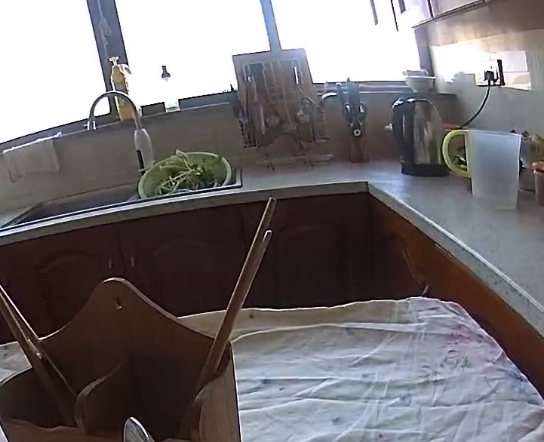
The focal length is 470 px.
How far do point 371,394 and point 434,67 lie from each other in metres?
1.821

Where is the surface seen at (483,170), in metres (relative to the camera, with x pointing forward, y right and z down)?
(0.939, 0.459, -0.136)

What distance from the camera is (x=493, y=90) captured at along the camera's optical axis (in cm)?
145.2

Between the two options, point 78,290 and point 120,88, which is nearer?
point 78,290

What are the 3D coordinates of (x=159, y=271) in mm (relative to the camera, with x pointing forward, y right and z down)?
(1295, -319, 141)

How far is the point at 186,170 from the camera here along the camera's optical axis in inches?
59.77

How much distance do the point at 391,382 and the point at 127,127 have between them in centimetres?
151.5

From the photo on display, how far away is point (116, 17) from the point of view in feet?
5.899

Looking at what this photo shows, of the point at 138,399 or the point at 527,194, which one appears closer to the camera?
the point at 138,399

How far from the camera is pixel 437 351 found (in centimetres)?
49.2

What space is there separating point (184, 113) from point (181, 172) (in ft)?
1.081

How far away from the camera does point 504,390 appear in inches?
16.13

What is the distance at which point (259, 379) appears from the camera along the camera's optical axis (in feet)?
1.532

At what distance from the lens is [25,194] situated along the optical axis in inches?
68.03

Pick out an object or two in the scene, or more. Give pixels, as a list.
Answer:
- sink (78, 206)

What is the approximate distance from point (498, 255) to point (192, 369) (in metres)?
0.545

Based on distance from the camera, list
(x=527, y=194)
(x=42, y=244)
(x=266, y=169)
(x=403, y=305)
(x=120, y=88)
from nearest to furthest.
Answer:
(x=403, y=305) < (x=527, y=194) < (x=42, y=244) < (x=266, y=169) < (x=120, y=88)

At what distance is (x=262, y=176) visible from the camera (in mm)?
1458
